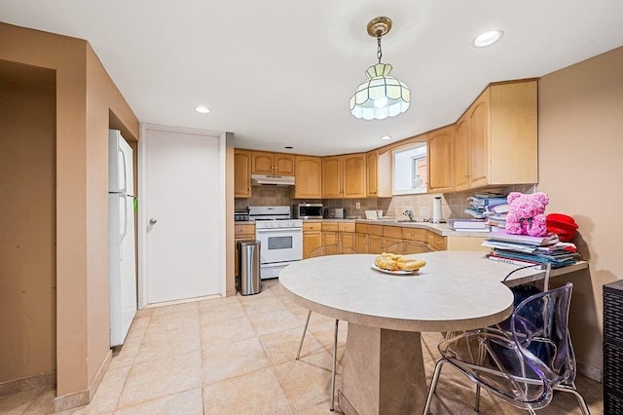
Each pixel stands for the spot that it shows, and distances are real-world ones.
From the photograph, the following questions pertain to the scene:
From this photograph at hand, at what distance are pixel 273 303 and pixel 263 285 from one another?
0.74 m

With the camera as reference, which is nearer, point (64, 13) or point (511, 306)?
point (511, 306)

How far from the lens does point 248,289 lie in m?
3.27

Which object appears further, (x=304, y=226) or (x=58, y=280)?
(x=304, y=226)

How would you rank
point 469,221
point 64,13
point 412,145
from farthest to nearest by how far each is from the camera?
point 412,145 → point 469,221 → point 64,13

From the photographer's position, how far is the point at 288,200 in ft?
15.6

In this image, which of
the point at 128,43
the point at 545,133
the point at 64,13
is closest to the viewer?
the point at 64,13

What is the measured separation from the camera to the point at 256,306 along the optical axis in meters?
2.90

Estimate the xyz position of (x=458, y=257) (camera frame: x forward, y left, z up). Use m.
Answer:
(1.68, -0.95, -0.32)

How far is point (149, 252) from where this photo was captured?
2.89 metres

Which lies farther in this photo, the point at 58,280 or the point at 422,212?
the point at 422,212

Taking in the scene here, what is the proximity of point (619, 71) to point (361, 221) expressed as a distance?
2958 millimetres

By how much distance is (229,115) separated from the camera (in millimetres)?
2631

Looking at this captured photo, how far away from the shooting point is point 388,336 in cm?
113

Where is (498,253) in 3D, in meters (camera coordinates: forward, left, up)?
(1.62, -1.17, -0.29)

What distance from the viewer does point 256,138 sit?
139 inches

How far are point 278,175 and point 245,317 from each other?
236 centimetres

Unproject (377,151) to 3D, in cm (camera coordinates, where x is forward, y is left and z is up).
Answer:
(412, -104, 89)

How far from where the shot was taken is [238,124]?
2904 millimetres

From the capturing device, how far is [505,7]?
1.21 m

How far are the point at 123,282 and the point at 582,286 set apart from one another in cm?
329

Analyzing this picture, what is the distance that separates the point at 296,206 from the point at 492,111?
10.7 feet

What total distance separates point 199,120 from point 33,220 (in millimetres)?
1633
